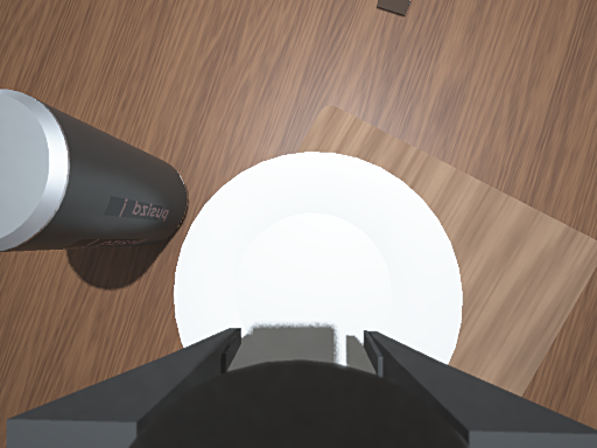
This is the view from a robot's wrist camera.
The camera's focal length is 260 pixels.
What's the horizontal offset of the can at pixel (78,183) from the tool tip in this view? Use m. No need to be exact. left 0.10
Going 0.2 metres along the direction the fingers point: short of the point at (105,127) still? No.
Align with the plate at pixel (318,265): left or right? right
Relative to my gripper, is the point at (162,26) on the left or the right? left
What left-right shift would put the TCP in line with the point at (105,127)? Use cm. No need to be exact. left 17
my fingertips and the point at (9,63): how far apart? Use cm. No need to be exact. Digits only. 35
